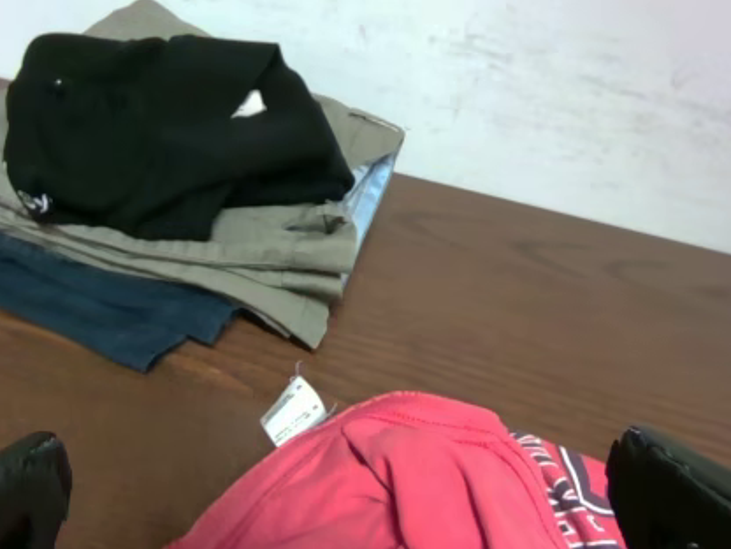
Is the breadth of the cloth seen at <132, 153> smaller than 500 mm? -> yep
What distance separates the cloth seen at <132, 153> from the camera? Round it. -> 13 in
